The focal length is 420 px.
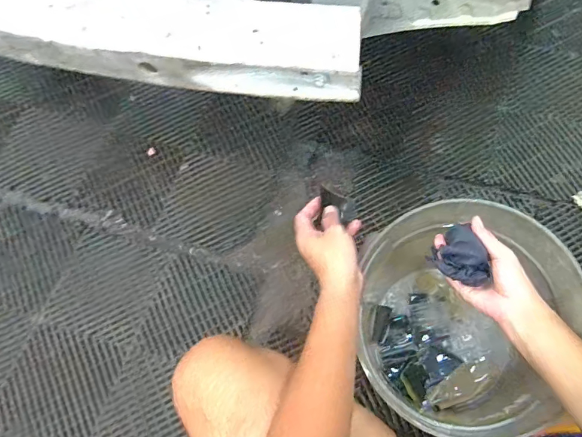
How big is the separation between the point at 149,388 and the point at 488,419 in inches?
24.22

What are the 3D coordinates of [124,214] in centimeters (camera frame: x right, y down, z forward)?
(-34.6, -0.4, 99.8)

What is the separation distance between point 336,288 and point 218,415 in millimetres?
212

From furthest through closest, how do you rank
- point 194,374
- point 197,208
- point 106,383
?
point 197,208
point 106,383
point 194,374

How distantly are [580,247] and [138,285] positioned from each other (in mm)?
910

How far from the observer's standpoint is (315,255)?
0.512 metres

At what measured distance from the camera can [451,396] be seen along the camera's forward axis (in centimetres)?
69.9

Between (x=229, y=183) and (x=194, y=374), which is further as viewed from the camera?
(x=229, y=183)

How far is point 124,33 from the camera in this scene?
542 mm

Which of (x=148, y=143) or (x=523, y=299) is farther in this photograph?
(x=148, y=143)

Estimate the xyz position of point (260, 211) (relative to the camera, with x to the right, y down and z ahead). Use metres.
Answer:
(-0.059, -0.013, 0.946)

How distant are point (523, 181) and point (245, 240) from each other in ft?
2.016

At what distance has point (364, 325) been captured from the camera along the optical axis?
2.572ft

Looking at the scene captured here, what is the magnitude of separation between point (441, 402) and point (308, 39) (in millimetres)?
611

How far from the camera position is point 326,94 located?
1.766 feet

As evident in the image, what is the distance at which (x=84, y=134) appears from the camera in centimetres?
107.5

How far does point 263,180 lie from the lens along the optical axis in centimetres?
97.6

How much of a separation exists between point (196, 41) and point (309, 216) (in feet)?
0.797

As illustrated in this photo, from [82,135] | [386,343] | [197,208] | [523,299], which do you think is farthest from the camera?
[82,135]

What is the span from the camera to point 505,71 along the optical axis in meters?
0.945

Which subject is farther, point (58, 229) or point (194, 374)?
point (58, 229)

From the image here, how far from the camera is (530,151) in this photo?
0.882 metres

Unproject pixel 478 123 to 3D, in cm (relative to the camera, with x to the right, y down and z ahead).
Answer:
(42.9, -21.7, 92.3)
